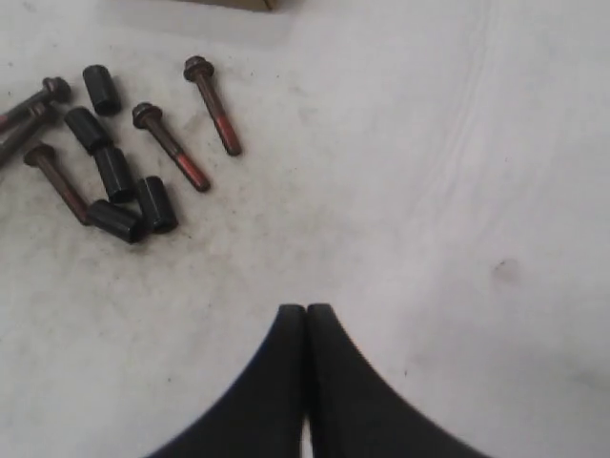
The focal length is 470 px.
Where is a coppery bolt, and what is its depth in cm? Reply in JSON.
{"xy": [197, 69], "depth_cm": 31.0}
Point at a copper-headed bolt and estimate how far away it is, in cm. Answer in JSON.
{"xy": [41, 156], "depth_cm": 31.9}
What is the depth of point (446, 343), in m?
0.24
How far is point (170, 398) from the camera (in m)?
0.26
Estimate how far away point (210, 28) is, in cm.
33.4
